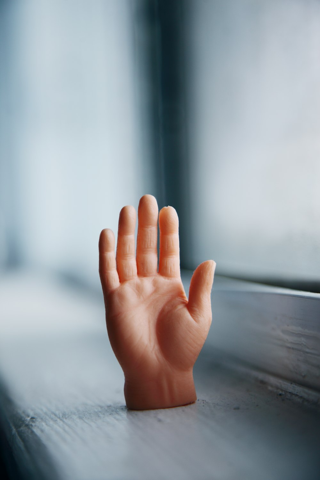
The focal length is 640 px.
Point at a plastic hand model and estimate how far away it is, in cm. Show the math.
Position in the image: (153, 307)
Edges: (140, 199), (165, 406)
Span in the image = √((165 − 140)² + (406 − 199)²) = 209 px
Physical span ≈ 5.8 cm
Depth = focal length × physical span ÷ span in the image = 640 × 5.8 ÷ 209 = 17.8 cm
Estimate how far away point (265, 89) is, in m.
0.231
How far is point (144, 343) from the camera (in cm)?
17.5
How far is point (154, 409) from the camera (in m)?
0.175
